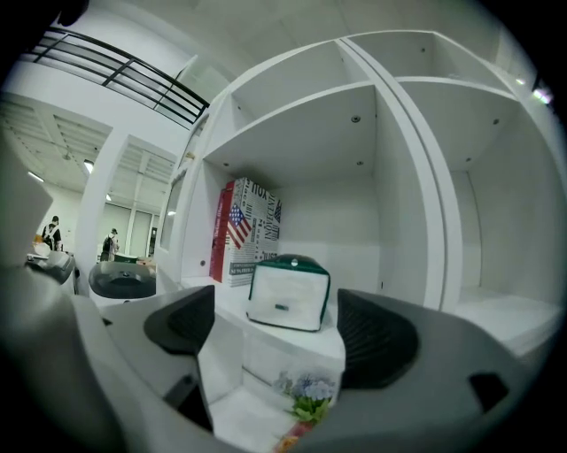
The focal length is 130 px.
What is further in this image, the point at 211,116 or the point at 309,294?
the point at 211,116

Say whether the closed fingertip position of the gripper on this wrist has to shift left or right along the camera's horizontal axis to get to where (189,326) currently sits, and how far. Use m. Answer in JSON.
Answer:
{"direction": "left", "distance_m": 0.037}

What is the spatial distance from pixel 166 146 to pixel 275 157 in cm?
182.4

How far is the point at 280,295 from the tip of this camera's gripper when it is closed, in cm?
4.3

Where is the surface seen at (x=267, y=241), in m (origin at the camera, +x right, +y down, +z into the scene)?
(-0.026, 0.044, 0.377)

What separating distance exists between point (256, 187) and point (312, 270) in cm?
26.8

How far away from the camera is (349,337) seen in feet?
0.197

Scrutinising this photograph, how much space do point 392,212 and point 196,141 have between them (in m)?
0.607

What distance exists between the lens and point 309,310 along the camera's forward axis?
131mm

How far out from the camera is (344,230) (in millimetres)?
317

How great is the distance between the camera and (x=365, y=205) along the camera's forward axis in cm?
29.7

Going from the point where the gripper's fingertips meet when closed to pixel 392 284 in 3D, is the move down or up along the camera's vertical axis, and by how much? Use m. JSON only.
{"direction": "down", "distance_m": 0.032}

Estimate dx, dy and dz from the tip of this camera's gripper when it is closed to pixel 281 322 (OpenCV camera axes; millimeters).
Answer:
(12, 58, 28)

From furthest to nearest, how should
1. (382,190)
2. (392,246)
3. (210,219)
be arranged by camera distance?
(210,219) → (382,190) → (392,246)

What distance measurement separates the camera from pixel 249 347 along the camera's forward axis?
37.9cm

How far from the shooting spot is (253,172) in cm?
37.3

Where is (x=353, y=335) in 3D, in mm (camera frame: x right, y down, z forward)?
(43, 63, 58)

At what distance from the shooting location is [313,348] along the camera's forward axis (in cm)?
10.0

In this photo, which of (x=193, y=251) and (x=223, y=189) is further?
(x=223, y=189)

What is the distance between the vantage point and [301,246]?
37.4 centimetres

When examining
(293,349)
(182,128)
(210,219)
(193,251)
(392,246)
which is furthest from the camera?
(182,128)

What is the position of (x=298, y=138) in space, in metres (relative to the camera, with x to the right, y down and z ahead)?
(0.041, -0.170, 0.232)

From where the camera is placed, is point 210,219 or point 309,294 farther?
point 210,219

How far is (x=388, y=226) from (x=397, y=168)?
10.8cm

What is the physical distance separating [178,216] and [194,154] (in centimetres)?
18.5

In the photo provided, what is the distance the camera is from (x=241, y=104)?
407 millimetres

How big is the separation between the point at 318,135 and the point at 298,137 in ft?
0.128
